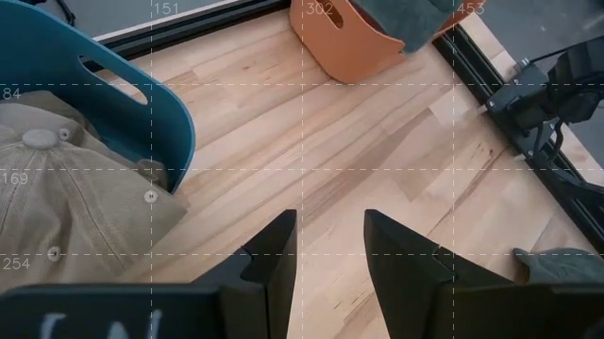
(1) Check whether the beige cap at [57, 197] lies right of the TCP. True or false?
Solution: False.
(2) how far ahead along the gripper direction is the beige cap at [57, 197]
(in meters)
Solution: 0.071
